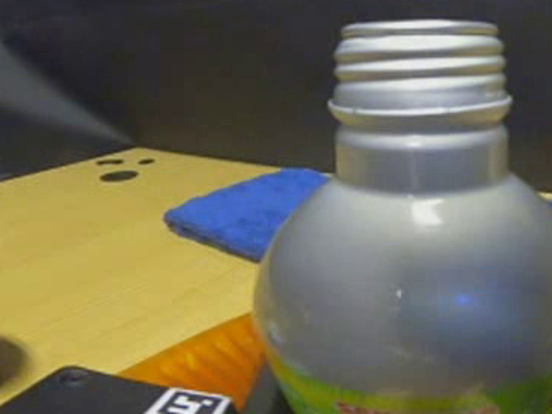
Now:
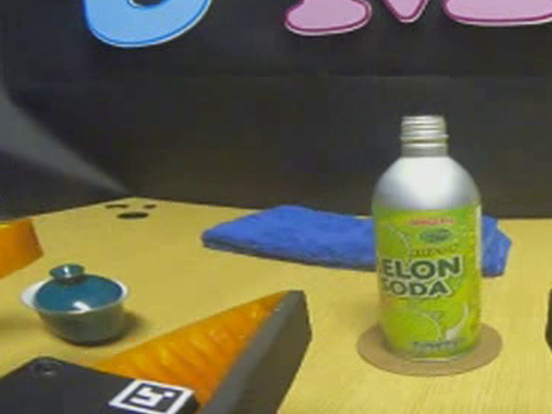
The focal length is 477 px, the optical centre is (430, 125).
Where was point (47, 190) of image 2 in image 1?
[45, 143]
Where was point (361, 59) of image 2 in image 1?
out of view
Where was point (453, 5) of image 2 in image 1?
out of view
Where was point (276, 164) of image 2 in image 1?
[282, 116]
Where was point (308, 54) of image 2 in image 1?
out of view
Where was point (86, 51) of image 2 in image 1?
out of view
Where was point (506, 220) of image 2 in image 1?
out of view
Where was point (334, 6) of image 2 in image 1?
out of view
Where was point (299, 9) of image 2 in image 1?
out of view
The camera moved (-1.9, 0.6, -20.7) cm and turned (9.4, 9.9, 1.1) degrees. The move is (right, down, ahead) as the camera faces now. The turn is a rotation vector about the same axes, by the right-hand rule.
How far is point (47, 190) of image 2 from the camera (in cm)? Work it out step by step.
Match in image 1: (45, 143)
Lens distortion: too large to triangulate
Depth by eye ≈ 61.3 cm
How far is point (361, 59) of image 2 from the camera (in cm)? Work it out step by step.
Match in image 1: out of view, so can't triangulate
Depth by eye ≈ 61.4 cm
